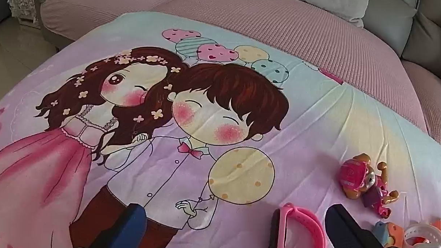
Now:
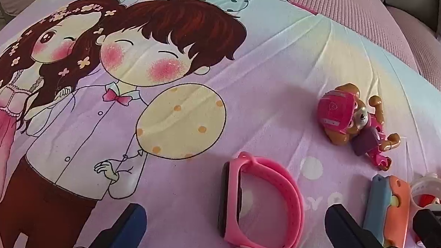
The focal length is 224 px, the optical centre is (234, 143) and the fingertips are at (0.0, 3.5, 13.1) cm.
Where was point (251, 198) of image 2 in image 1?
[291, 234]
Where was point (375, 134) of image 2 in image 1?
[379, 191]
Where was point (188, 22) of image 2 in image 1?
[243, 90]
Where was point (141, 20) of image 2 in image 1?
[204, 83]
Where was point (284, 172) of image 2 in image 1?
[314, 217]
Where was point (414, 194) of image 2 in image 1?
[408, 236]
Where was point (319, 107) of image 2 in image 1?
[340, 171]
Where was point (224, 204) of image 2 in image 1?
[275, 236]
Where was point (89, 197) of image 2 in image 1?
[171, 226]
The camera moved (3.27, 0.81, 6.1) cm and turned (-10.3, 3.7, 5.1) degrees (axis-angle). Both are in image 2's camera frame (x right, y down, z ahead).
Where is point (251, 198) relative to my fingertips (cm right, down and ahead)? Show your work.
In image 1: (291, 234)
Lens distortion: too large to triangulate
Depth by eye ≈ 13.7 cm
Right of the camera = (x − centre x) × depth / focal length = (251 − 234) × 13.7 / 224 = 1.0 cm
Down from the camera = (y − centre y) × depth / focal length = (198 − 143) × 13.7 / 224 = 3.4 cm
From the fingertips = (right, down, depth) − fingertips = (1.0, 3.4, 13.7) − (0.0, 3.5, 13.1) = (1.0, -0.1, 0.6) cm
Would closing now pinch that exact spot? maybe
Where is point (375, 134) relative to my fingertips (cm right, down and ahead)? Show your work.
In image 1: (379, 191)
Lens distortion: too large to triangulate
Depth by eye ≈ 14.6 cm
Right of the camera ≈ 10.7 cm
Down from the camera ≈ -0.7 cm
From the fingertips = (right, down, depth) − fingertips = (10.7, -0.7, 14.6) − (0.0, 3.5, 13.1) = (10.7, -4.2, 1.5) cm
Would closing now pinch that exact spot? no
